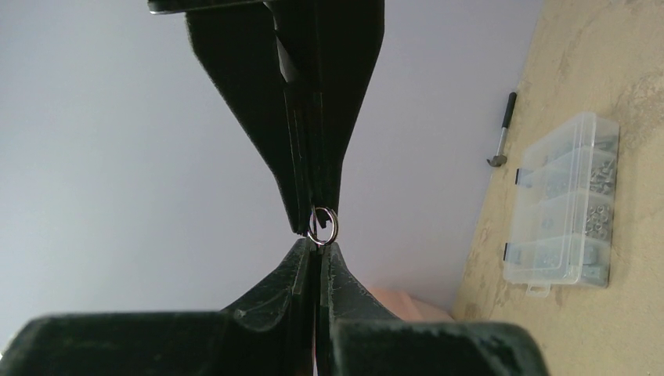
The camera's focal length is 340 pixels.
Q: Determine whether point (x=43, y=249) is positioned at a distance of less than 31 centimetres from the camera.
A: No.
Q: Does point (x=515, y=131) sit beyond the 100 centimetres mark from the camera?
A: No.
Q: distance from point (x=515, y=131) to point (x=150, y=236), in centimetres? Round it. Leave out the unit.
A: 82
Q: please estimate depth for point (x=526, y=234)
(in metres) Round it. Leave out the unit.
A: 0.44
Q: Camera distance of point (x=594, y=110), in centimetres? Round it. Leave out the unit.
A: 44
